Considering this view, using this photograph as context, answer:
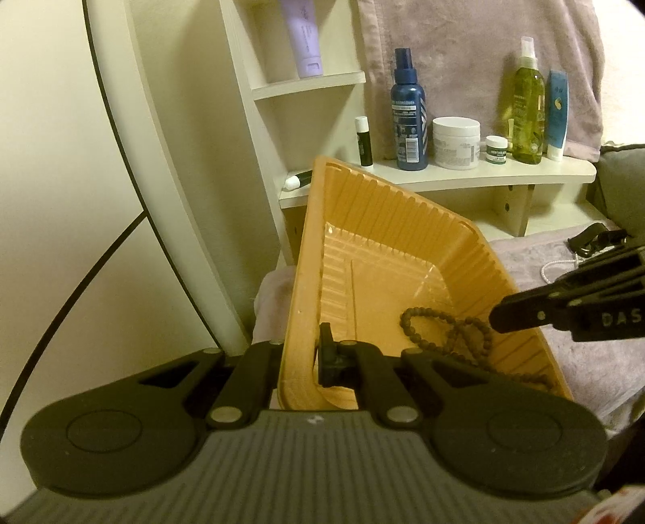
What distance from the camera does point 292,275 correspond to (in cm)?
37.2

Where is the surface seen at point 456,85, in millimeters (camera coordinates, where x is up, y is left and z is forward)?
(223, -185, 315)

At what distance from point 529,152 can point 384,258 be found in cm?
26.3

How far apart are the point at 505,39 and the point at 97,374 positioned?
2.190 ft

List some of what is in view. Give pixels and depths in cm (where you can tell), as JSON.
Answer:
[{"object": "towel", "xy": [597, 363]}, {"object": "orange tray", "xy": [387, 250], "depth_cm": 33.0}, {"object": "brown beads", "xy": [448, 331], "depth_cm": 26.1}]

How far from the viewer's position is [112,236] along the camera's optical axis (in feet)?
1.07

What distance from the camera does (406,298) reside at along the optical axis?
0.910ft

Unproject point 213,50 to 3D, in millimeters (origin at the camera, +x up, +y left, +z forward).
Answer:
(271, 134, 311)

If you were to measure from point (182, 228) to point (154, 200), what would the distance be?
0.06m

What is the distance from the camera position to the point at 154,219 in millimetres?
420

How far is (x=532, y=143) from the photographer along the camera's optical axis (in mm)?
306

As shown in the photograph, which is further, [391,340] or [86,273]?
[86,273]

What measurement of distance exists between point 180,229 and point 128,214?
0.299ft

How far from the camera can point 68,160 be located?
0.810 feet

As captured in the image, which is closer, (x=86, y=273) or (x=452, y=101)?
(x=86, y=273)

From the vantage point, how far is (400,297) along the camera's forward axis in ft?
0.90

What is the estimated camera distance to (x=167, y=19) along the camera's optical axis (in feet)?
0.90

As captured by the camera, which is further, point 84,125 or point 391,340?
point 84,125
